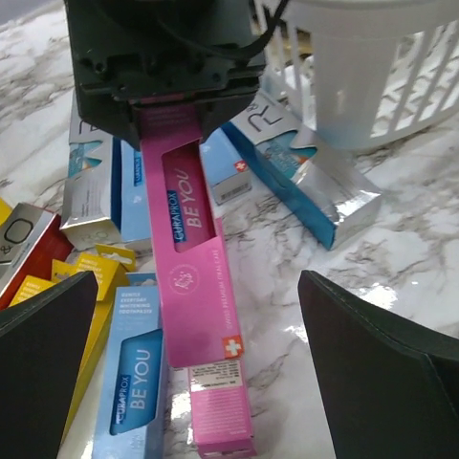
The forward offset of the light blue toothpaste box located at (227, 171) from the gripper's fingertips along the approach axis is 16.8 centimeters.
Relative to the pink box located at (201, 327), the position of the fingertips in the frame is higher.
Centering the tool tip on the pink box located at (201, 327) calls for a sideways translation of 0.3 centimeters right.
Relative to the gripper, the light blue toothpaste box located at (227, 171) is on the right.
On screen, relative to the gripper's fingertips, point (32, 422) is lower.
